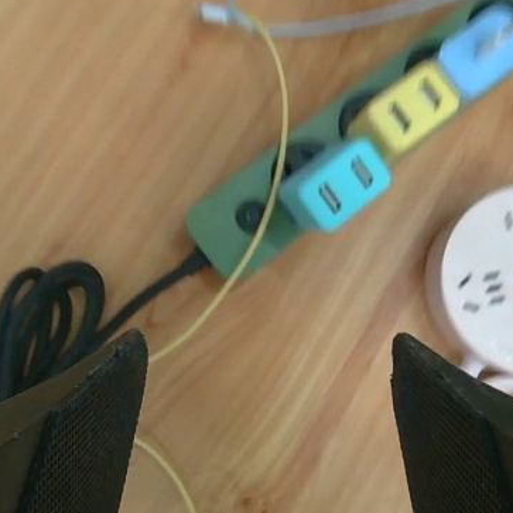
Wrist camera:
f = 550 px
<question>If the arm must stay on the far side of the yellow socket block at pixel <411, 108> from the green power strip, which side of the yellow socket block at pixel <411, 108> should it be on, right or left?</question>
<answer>right</answer>
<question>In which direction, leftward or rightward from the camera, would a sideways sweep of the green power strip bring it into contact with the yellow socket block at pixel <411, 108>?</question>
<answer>rightward</answer>
